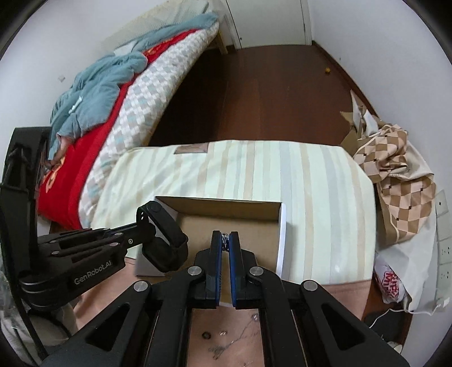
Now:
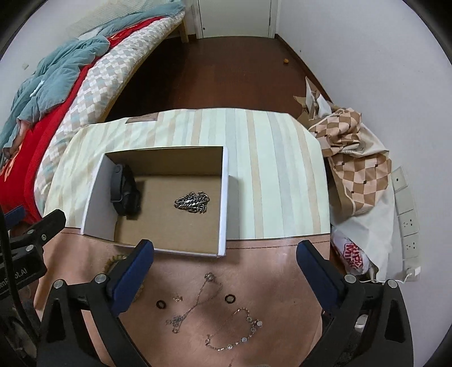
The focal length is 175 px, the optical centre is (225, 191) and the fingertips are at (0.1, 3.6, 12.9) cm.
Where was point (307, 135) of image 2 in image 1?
[361, 175]
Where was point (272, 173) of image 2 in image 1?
[325, 218]
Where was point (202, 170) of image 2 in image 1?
[256, 216]
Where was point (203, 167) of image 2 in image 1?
[258, 214]
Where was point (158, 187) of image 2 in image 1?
[210, 229]
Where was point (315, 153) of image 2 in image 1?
[367, 195]
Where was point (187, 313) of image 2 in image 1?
[229, 345]
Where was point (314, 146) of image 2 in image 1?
[366, 186]
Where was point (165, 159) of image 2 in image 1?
[221, 206]
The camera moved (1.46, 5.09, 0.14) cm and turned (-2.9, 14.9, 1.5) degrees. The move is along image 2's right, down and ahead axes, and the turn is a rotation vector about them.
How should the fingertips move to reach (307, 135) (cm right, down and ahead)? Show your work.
Same point in image 1: (361, 175)
Lens distortion: too large to triangulate
Depth by eye ~ 26.4 cm
Right of the camera ~ 14.2 cm
Down from the camera ~ -9.7 cm
Offset = (right, down, depth) - fingertips = (14.2, -9.7, 26.4) - (0.1, 3.6, 12.9) = (14.1, -13.3, 13.5) cm
Between the fingers? no
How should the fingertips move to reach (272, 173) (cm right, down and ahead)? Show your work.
Same point in image 1: (325, 218)
Lens distortion: too large to triangulate
Depth by eye ~ 25.2 cm
Right of the camera ~ 7.0 cm
Down from the camera ~ -2.7 cm
Offset = (right, down, depth) - fingertips = (7.0, -2.7, 25.2) - (0.1, 3.6, 12.9) = (6.9, -6.3, 12.3) cm
Between the fingers? no
